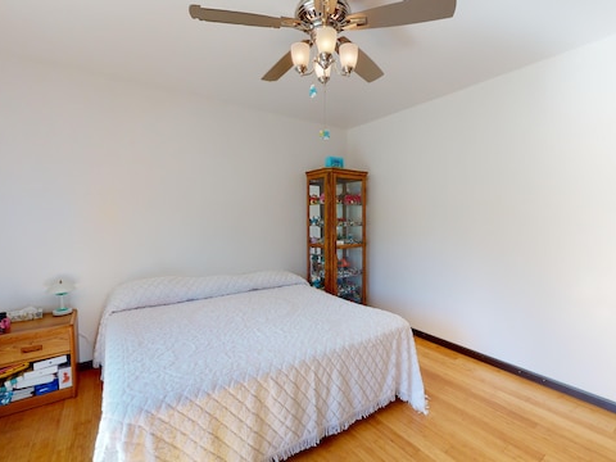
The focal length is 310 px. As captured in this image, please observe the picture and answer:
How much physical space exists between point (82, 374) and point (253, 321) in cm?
156

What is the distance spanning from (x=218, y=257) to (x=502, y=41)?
295 centimetres

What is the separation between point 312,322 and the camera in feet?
6.87

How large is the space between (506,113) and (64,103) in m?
3.50

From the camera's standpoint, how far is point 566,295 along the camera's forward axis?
210 cm

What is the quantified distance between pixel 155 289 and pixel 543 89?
339cm

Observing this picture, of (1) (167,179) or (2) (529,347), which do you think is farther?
(1) (167,179)

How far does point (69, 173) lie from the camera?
102 inches

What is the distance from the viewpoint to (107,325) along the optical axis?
2344mm

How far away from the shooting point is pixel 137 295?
2.56m

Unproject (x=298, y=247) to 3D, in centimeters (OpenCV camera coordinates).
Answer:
(-10, 19, 371)

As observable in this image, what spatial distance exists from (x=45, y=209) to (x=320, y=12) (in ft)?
8.14

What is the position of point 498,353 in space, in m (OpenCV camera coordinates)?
(1.62, 1.04, 2.51)

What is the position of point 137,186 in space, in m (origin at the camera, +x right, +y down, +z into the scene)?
(-1.48, -0.39, 2.83)

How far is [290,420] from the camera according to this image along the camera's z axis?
5.13 ft

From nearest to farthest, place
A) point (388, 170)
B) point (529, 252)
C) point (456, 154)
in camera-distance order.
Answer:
point (529, 252)
point (456, 154)
point (388, 170)

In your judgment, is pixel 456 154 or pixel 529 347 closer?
pixel 529 347

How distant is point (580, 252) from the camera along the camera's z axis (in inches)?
79.8

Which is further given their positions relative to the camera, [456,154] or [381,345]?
[456,154]

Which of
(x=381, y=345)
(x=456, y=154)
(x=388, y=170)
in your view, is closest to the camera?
(x=381, y=345)

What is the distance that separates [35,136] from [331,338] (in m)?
2.64

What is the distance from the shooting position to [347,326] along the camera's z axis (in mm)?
2000

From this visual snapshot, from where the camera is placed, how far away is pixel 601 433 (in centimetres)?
170
